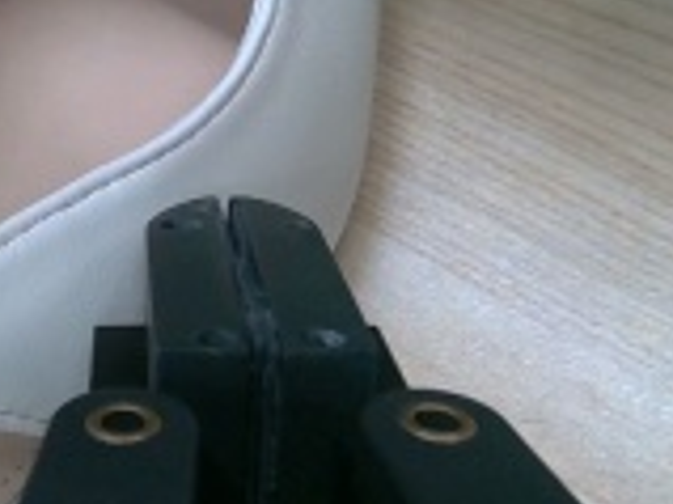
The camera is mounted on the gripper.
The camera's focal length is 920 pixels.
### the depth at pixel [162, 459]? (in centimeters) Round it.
7 cm

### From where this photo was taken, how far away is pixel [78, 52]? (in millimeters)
164 mm

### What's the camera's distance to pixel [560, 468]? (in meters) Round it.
0.13 m

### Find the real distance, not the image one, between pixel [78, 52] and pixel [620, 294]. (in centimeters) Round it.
10 cm

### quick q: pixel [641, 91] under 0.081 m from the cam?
nope

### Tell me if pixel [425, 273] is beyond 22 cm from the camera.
nope

